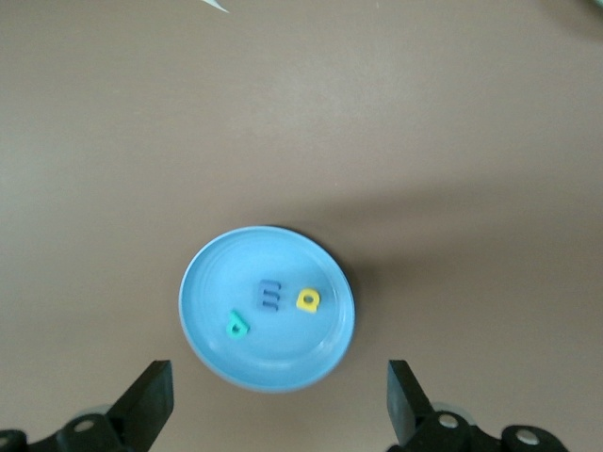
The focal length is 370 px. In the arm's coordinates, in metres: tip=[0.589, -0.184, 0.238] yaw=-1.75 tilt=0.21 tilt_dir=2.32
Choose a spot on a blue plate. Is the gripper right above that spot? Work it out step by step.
Blue plate: pixel (203, 282)
Going straight down, the gripper lands at: (322, 230)
Gap right in the picture ≈ -0.135 m
Gap up in the picture ≈ -0.059 m
Picture right, in the arm's axes = (cos(yaw), sin(yaw)) = (cos(-1.75), sin(-1.75)) = (-0.178, -0.984)
Picture up, in the arm's axes = (-sin(yaw), cos(yaw)) = (0.984, -0.178)
Move = gap right · picture right + gap up · picture up = -0.135 · (-0.178, -0.984) + (-0.059) · (0.984, -0.178) = (-0.034, 0.143) m
Target = tip + move = (0.589, -0.184) + (-0.034, 0.143) = (0.555, -0.041) m
Distance to move = √((-0.034)² + 0.143²) = 0.147 m
Lined up (within 0.02 m)? 0.147 ≥ 0.02, so no
